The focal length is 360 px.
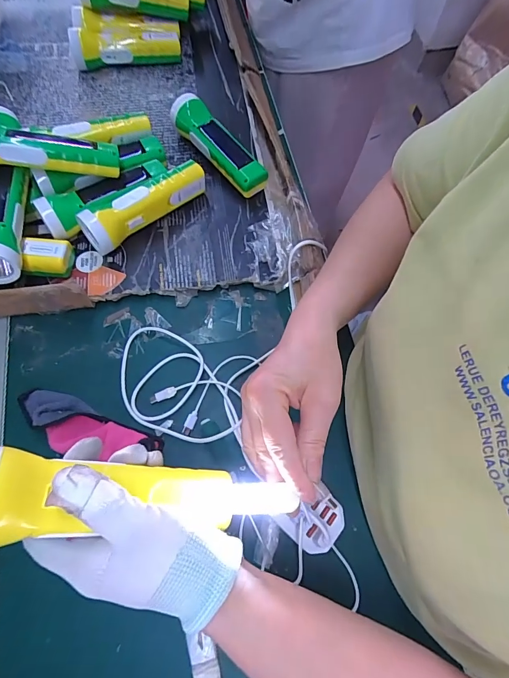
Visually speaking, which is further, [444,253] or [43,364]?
[43,364]

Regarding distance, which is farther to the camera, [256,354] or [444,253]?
[256,354]

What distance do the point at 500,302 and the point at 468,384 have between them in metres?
0.052

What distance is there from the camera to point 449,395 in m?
0.231

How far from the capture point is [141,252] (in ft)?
1.520

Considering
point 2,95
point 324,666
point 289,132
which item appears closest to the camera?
point 324,666

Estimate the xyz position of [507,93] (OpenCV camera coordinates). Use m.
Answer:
(0.162, -0.157, 0.233)

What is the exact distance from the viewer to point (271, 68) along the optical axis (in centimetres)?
65.8

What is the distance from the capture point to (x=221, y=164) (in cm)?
49.4

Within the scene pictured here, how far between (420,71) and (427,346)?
2155 millimetres

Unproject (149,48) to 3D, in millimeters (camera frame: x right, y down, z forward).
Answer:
(-168, -468, 585)

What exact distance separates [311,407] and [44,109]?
0.622m

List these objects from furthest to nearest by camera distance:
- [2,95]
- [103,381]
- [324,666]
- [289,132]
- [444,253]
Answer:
[289,132] > [2,95] > [103,381] > [444,253] > [324,666]

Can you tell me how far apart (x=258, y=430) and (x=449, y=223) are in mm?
197

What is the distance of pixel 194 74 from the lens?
23.55 inches

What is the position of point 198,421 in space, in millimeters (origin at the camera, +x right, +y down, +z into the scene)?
(-60, 88, 389)

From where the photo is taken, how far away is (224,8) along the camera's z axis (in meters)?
0.635

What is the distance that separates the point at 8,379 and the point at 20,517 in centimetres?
25.6

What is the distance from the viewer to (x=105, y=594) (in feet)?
0.686

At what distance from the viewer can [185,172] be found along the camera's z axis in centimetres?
46.4

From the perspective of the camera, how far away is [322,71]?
0.609 m

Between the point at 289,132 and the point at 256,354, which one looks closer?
the point at 256,354

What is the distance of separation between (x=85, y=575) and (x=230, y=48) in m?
0.733
